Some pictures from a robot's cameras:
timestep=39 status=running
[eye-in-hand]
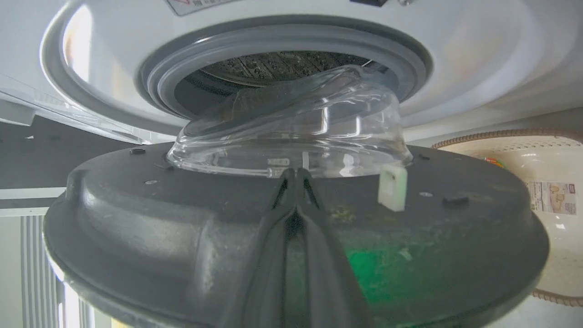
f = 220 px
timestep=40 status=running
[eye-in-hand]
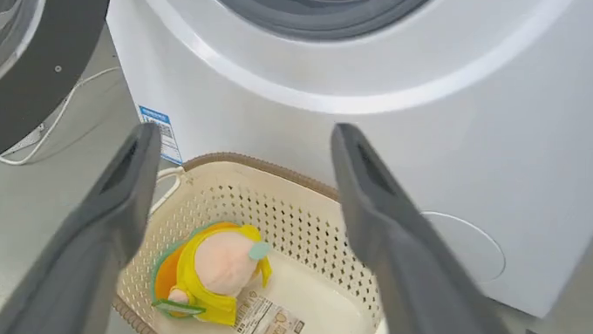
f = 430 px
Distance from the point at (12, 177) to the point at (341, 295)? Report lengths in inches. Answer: 26.0
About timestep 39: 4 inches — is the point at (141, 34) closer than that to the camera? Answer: No
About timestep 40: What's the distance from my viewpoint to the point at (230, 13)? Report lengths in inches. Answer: 18.9
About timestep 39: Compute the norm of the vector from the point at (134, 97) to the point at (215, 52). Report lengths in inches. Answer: 6.0
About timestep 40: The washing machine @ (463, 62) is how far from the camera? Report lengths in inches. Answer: 15.1
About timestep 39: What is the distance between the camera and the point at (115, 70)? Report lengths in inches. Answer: 7.2
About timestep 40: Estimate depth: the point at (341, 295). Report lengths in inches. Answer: 22.9
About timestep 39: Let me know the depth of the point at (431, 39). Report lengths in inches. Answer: 6.1
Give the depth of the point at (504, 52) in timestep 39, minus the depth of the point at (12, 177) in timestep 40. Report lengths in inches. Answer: -24.5
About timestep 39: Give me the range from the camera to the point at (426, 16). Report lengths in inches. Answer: 5.1
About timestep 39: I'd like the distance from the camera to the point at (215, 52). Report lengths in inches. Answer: 6.2
